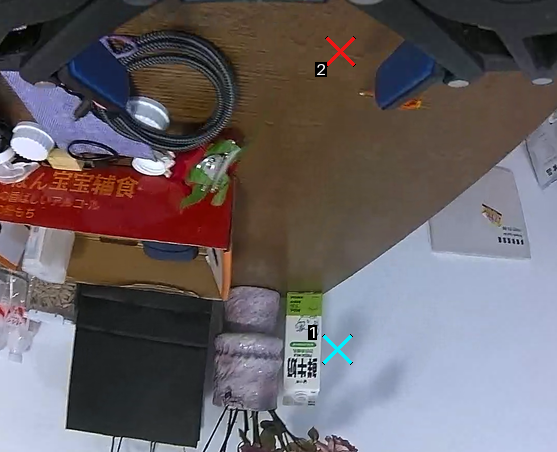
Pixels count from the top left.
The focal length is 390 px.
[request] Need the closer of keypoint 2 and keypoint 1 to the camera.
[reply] keypoint 2
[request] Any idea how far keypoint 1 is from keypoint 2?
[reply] about 77.4 cm
